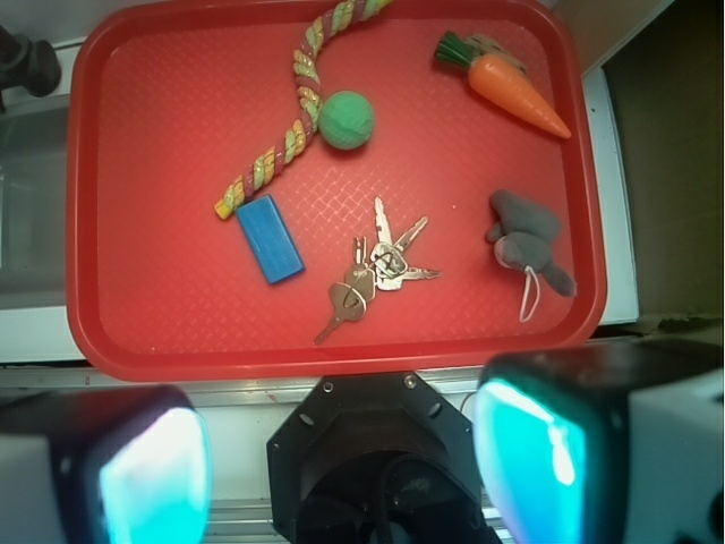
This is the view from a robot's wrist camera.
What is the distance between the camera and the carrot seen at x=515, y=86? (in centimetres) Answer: 30.2
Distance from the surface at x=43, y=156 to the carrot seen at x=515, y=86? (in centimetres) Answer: 42.9
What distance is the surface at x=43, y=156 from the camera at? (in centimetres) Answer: 32.7
